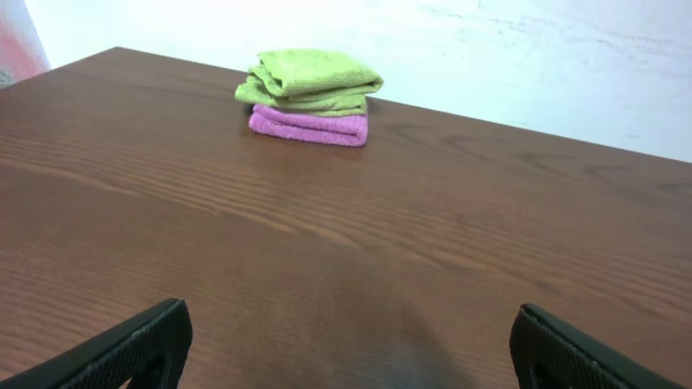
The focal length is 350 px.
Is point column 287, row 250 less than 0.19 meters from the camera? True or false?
false
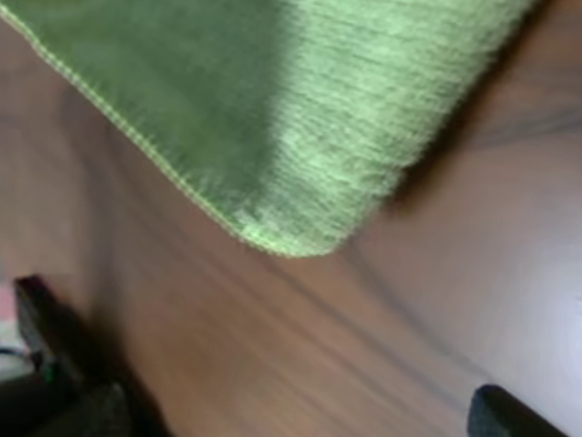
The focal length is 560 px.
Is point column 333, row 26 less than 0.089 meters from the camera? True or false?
false
